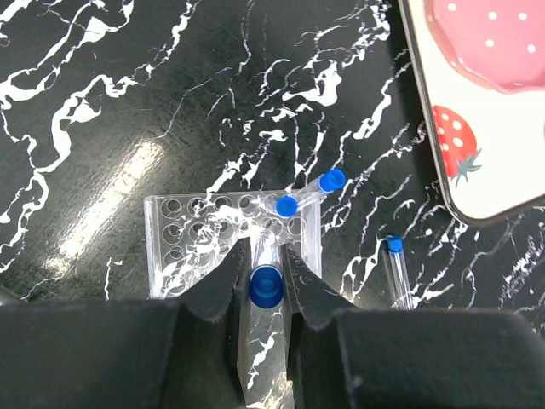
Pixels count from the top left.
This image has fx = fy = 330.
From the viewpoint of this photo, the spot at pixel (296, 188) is 294 mm away.
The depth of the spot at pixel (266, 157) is 285 mm.
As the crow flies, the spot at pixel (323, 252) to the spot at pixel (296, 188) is 64 mm.
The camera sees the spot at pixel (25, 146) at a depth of 243 mm.
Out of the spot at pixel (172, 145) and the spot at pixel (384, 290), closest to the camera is the spot at pixel (172, 145).
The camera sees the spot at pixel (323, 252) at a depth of 306 mm.
